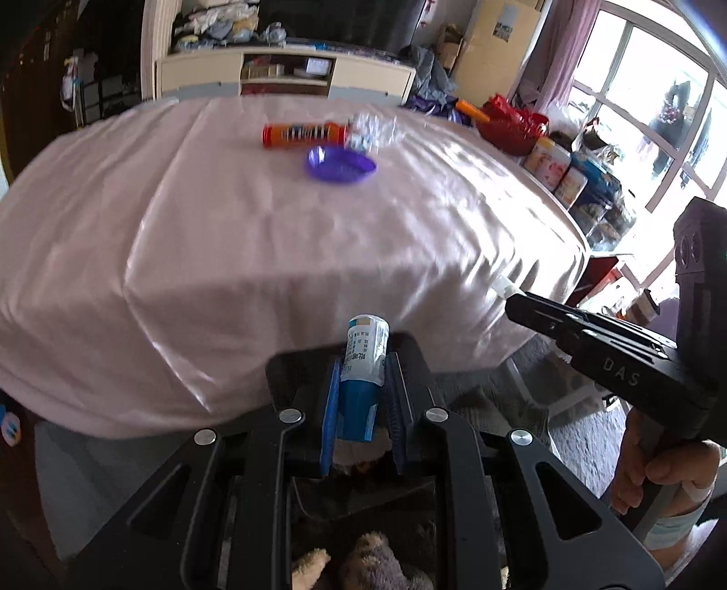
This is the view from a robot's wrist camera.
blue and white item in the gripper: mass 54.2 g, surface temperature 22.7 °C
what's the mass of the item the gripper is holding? 54.2 g
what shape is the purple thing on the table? it's round, like a shallow dish.
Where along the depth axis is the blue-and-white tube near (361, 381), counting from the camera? 11.0 centimeters
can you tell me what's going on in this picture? a black gripper is holding a blue and white tube-like item in front of a table draped in a pale pinkish cloth, with a purple dish and an orange tube on top and a cluttered room with a bright window behind.
